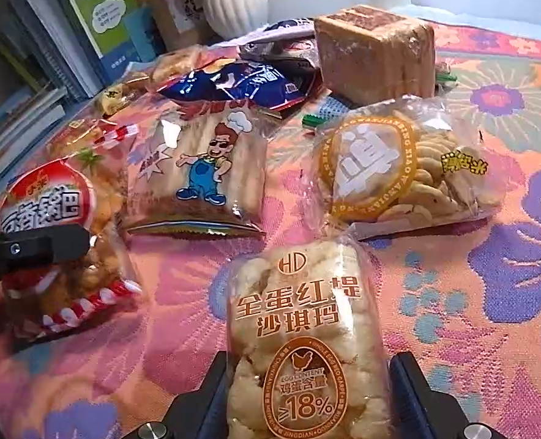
**Quick check: how far is the spot at pixel x=85, y=376 from the spot at pixel x=205, y=140, in cm?**
13.7 centimeters.

**So how much further back is the spot at pixel x=190, y=368 than the spot at pixel x=321, y=329, then, in cm?**
4.6 centimeters.

**need distance the spot at pixel x=538, y=67 to the spot at pixel x=321, y=329
Report lengths in cm.**
29.1 centimeters.

**depth from camera for the spot at pixel x=77, y=272
Report lengths in cm.**
17.0 centimeters.

**How far is the spot at pixel x=196, y=217 away from the spot at pixel x=190, y=368, in cm?**
7.8 centimeters.

**Say the depth of the spot at pixel x=196, y=217. Report lengths in cm.**
19.3 centimeters.

**Is the spot at pixel x=538, y=67 set back farther from the camera than the spot at pixel x=85, y=376?**
Yes.

**Depth to the spot at pixel x=205, y=140, please. Report lengths in cm.**
20.1 centimeters.

